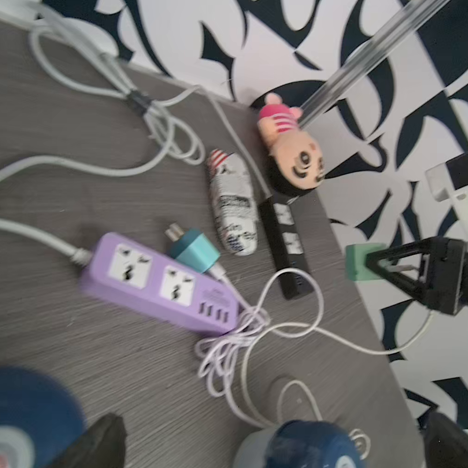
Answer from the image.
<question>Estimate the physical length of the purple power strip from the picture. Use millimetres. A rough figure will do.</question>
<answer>161mm</answer>
